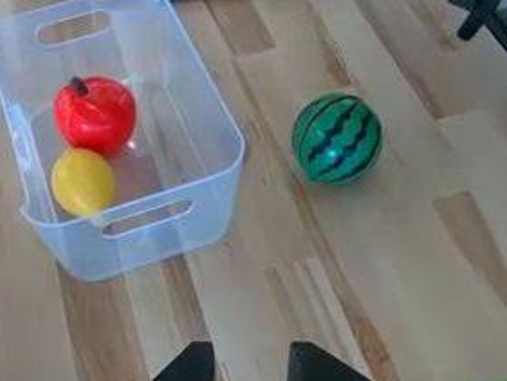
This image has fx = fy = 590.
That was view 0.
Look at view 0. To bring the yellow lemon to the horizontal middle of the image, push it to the right.
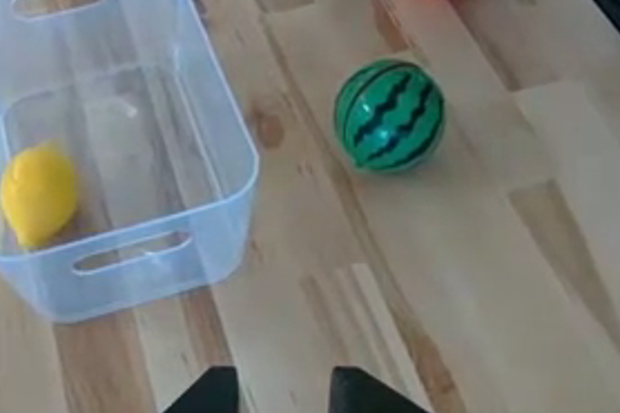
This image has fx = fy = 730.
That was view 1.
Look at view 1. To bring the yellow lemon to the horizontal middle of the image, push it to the right.
